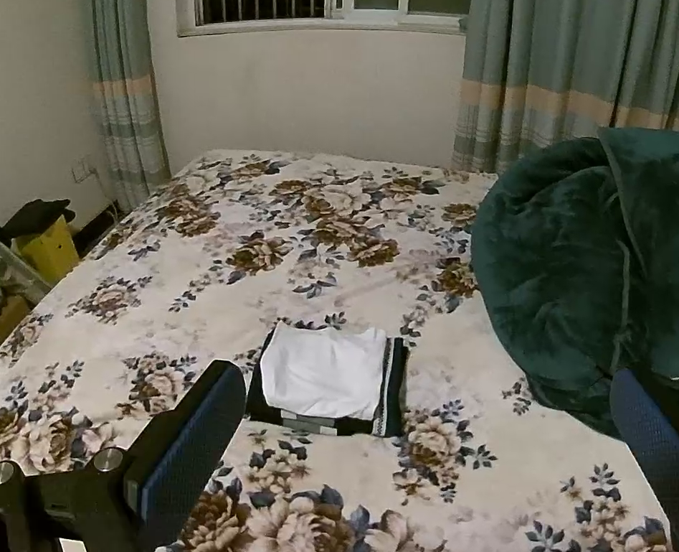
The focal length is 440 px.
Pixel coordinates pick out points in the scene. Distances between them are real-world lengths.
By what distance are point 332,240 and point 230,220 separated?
0.361 meters

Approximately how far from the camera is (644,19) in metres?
1.017

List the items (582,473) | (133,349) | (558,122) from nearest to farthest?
(582,473) → (133,349) → (558,122)

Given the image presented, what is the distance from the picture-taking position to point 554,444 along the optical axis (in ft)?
2.521

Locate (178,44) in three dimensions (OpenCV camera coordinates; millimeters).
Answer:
(-814, -1048, 1778)

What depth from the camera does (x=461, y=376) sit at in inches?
36.24

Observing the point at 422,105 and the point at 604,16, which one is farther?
the point at 422,105

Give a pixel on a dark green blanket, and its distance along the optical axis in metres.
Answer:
[632, 274], 0.795 metres

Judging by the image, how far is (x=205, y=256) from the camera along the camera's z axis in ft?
4.156

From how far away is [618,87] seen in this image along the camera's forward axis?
1220mm

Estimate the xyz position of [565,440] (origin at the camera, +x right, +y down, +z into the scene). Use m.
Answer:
(0.442, 0.349, 0.770)

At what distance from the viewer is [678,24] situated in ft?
3.200

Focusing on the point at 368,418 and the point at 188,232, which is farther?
the point at 188,232

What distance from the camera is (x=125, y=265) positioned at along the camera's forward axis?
4.123 ft

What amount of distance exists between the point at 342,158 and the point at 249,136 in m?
0.586

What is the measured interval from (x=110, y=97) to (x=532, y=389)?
222.8 centimetres

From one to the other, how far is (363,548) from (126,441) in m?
0.528

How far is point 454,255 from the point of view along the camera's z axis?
1.191m
